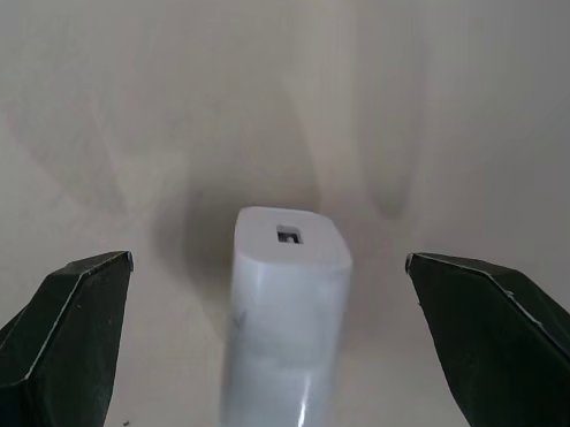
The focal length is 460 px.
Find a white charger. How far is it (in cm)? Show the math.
Position in the image: (291, 268)
Edge pixels: (229, 333), (338, 342)
Apparent size = sqrt((338 - 229)**2 + (342 - 333)**2) = 109 px
Physical size ~ 2.1 cm
Distance from the camera = focal length * physical size / apparent size = 460 * 2.1 / 109 = 8.9 cm
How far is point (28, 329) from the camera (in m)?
0.065
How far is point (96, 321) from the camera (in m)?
0.080
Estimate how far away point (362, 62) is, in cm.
10.8
